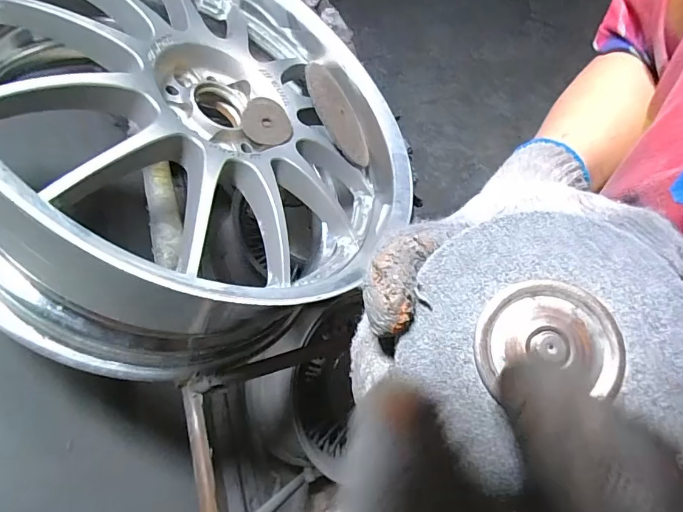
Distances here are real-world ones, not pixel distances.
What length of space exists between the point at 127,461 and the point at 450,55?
1.424 metres

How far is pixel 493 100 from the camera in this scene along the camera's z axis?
55.46 inches

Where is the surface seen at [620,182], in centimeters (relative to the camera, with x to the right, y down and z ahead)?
(15.5, -4.1, 23.9)

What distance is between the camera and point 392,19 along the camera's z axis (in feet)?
4.681

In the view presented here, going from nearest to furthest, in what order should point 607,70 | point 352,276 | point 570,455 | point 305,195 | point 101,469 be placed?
point 570,455 < point 607,70 < point 352,276 < point 305,195 < point 101,469

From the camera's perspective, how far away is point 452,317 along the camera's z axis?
163 mm

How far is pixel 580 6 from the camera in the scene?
1.492 m

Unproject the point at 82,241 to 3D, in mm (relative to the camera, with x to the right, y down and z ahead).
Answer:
(-176, -10, 308)

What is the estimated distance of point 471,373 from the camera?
0.516 feet

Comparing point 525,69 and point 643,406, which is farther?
point 525,69

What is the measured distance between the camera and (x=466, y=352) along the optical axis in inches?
6.27

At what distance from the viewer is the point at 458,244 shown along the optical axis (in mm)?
169

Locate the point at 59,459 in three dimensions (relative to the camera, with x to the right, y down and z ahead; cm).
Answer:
(-36.8, 26.6, 59.3)

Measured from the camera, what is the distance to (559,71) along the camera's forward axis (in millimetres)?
1405

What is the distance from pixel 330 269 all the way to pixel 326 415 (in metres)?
0.451

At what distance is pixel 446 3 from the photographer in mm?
1432

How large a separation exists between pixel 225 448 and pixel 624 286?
116.0 cm

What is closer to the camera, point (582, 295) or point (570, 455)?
point (570, 455)

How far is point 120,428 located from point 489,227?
75.4 centimetres

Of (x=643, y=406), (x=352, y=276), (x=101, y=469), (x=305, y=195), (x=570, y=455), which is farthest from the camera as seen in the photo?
(x=101, y=469)

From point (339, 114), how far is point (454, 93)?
1.022 meters

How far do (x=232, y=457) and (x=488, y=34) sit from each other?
1.495m
